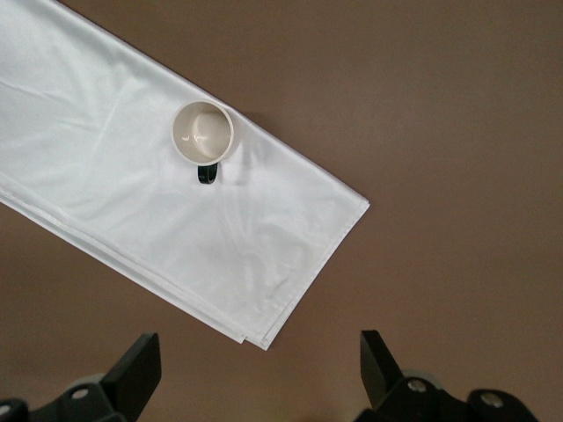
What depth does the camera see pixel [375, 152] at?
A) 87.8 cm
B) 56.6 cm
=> B
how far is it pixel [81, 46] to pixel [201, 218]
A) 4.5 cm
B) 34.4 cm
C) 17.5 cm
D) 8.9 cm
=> B
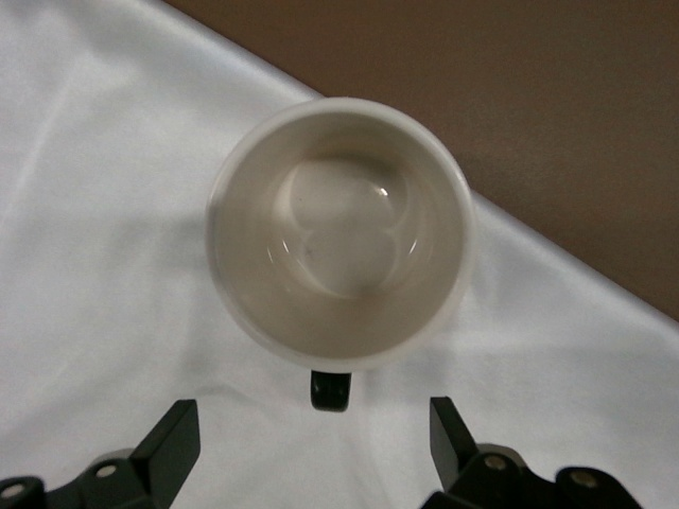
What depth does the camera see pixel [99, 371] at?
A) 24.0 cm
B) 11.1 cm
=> A
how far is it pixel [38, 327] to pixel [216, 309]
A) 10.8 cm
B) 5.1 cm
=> A
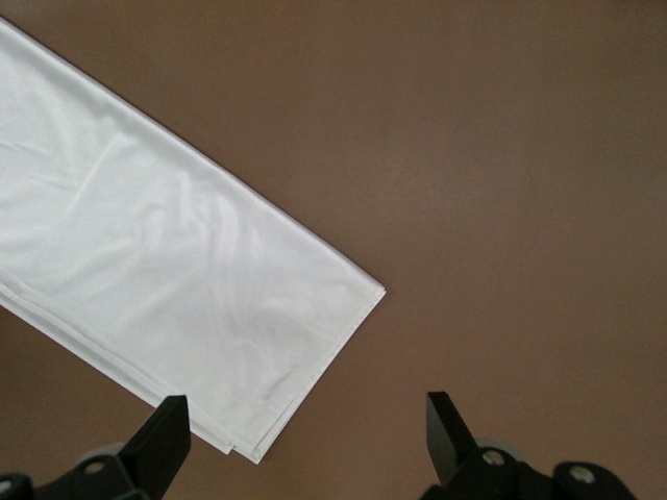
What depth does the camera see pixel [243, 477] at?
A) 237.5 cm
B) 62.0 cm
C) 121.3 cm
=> B
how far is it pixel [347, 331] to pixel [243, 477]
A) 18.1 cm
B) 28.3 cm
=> B
